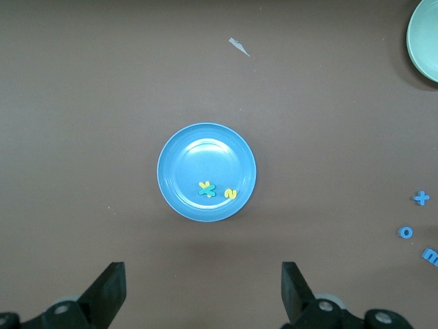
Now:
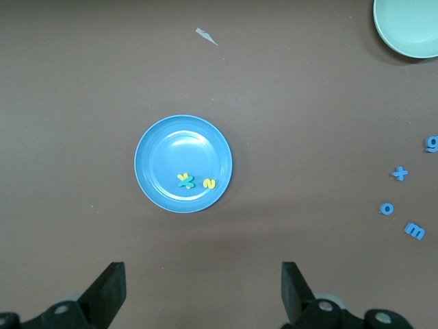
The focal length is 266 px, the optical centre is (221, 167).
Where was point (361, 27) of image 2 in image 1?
[392, 50]
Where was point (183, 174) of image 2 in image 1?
[204, 182]
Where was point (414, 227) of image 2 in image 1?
[432, 253]
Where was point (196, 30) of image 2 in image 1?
[229, 40]
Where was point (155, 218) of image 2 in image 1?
[173, 224]
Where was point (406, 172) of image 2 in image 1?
[428, 197]
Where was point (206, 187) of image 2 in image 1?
[227, 197]
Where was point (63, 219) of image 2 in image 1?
[79, 219]
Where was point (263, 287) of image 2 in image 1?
[276, 302]
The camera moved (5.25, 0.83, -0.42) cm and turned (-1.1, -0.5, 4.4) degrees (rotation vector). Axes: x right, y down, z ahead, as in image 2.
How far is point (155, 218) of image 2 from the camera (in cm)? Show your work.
Same point in image 1: (173, 224)
Lens distortion: small
Without the rotation = (173, 224) rotated by (1.1, 0.5, -4.4) degrees = (180, 222)
Parallax in x = 180 - 155 = 25 px
Pixels from centre = 180 - 221 = -41 px
Depth = (focal length * move right - pixels from centre * move ahead) / parallax = (266 * 5.25 - (-41) * (-0.42)) / 25 = (1396.5 - 17.22) / 25 = 1379.28 / 25 = 55.2 cm
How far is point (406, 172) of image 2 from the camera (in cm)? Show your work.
Same point in image 1: (428, 197)
Lens distortion: small
Without the rotation = (428, 197) rotated by (1.1, 0.5, -4.4) degrees = (433, 176)
Parallax in x = 433 - 406 = 27 px
Pixels from centre = 433 - 221 = 212 px
Depth = (focal length * move right - pixels from centre * move ahead) / parallax = (266 * 5.25 - 212 * (-0.42)) / 27 = (1396.5 - (-89.04)) / 27 = 1485.54 / 27 = 55.0 cm
